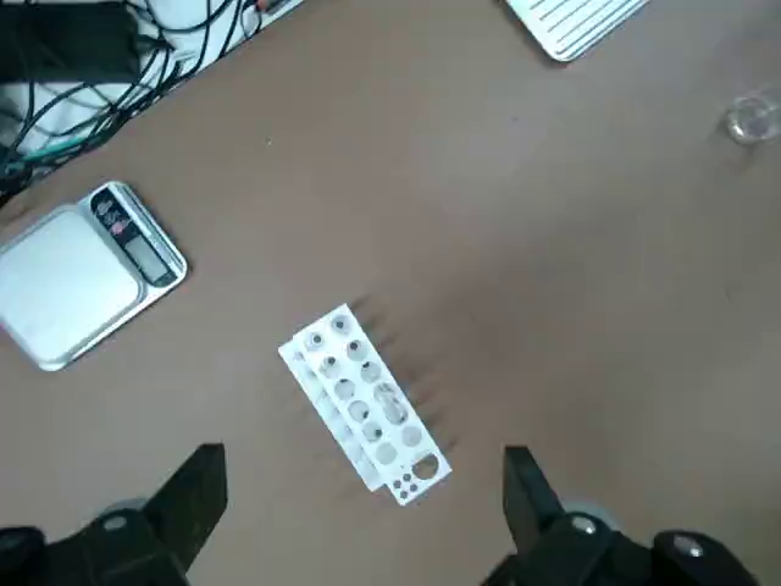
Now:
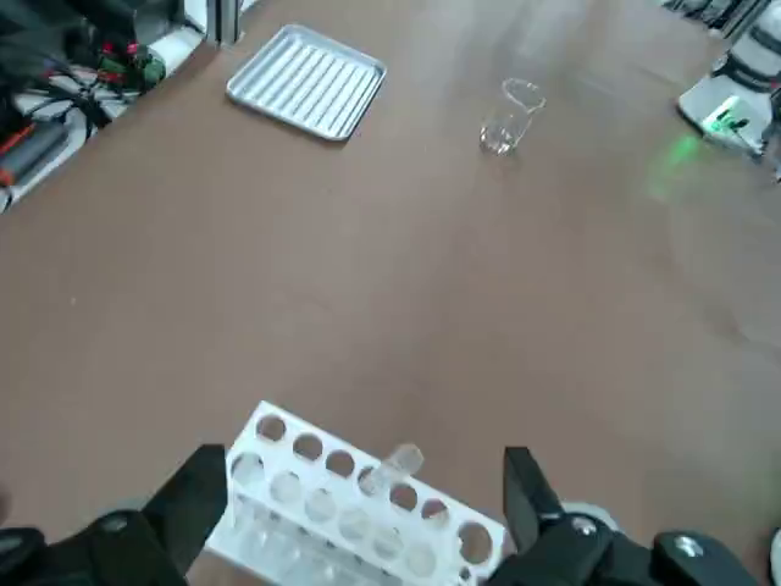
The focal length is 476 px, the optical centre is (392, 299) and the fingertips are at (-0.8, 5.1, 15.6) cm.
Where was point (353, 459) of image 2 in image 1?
[380, 373]
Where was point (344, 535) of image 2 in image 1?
[349, 413]
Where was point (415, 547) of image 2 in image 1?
[386, 445]
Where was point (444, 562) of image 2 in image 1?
[398, 463]
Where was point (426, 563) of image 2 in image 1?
[387, 457]
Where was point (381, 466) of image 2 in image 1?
[395, 390]
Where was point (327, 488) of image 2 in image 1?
[354, 382]
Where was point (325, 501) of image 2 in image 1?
[348, 387]
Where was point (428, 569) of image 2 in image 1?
[386, 461]
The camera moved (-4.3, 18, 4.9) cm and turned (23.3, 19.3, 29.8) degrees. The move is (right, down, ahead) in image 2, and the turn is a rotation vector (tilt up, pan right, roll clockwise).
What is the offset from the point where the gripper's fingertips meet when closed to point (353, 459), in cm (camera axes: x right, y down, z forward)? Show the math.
Match in image 1: (380, 373)
Lens distortion: small
Without the rotation = (380, 373) rotated by (-23.3, -19.3, -29.8) degrees = (308, 643)
Disparity in y = 643 - 459 = 184 px
Pixels from centre = 643 - 299 = 344 px
Depth = (focal length * move down - pixels from centre * move ahead) / disparity = (476 * 18 - 344 * 4.9) / 184 = (8568 - 1685.6) / 184 = 6882.4 / 184 = 37.4 cm
Right of the camera = (x - centre x) * depth / focal length = (353 - 392) * 37.4 / 476 = -3.1 cm
Down from the camera = (y - centre y) * depth / focal length = (459 - 299) * 37.4 / 476 = 12.6 cm
Offset = (right, down, depth) - fingertips = (-3.1, 12.6, 37.4) - (-0.8, 5.1, 15.6) = (-2.3, 7.5, 21.8) cm
Between the fingers? no
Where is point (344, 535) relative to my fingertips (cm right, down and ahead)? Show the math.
Match in image 1: (349, 413)
Lens distortion: small
Without the rotation = (349, 413) rotated by (-23.3, -19.3, -29.8) degrees = (298, 725)
Disparity in y = 725 - 535 = 190 px
Pixels from centre = 725 - 299 = 426 px
Depth = (focal length * move down - pixels from centre * move ahead) / disparity = (476 * 18 - 426 * 4.9) / 190 = (8568 - 2087.4) / 190 = 6480.6 / 190 = 34.1 cm
Right of the camera ~ -3.5 cm
Down from the camera ~ 17.1 cm
Offset = (right, down, depth) - fingertips = (-3.5, 17.1, 34.1) - (-0.8, 5.1, 15.6) = (-2.7, 12.0, 18.5) cm
Between the fingers? no
